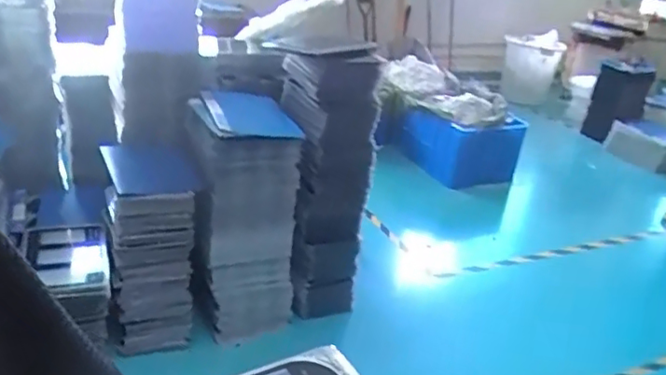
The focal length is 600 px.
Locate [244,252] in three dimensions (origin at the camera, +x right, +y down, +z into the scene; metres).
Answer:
(-0.253, 0.186, 1.734)

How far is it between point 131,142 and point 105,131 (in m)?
0.21

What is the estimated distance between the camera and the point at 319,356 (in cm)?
83.2

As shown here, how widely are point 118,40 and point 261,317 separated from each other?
1.03 m

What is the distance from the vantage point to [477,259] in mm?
2570

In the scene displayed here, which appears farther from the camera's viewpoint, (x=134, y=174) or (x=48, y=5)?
(x=48, y=5)

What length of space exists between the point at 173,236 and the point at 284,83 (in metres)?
0.59

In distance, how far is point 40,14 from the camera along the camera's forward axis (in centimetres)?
201.9

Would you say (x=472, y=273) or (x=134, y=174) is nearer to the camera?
(x=134, y=174)

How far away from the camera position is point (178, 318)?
1856 millimetres

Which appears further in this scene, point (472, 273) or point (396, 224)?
point (396, 224)

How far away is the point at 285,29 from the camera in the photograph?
1834 mm

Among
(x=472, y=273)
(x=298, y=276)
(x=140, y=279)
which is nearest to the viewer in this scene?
(x=140, y=279)

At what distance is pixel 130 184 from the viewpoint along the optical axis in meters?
1.64

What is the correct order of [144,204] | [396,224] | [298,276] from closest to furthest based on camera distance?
[144,204], [298,276], [396,224]

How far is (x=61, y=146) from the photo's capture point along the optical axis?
2.12 metres

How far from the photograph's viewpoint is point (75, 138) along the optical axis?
207.3 centimetres

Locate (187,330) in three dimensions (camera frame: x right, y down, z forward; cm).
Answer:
(-45.1, 44.5, 187.4)

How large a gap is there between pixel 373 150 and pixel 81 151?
995 mm

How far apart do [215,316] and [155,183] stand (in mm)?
483

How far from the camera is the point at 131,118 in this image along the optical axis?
6.003ft

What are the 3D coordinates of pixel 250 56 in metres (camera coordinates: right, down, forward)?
(-0.293, -0.465, 2.141)

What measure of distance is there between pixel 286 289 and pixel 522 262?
3.905ft
